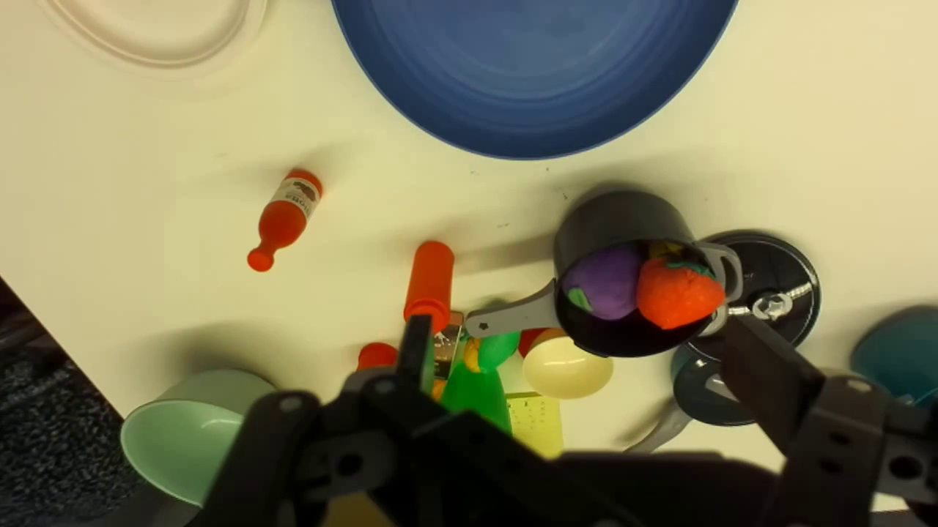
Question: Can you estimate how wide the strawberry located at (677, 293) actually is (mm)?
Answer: 53 mm

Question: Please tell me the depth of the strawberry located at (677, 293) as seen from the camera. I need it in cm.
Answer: 35.7 cm

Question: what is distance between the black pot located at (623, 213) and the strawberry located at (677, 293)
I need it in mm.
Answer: 69 mm

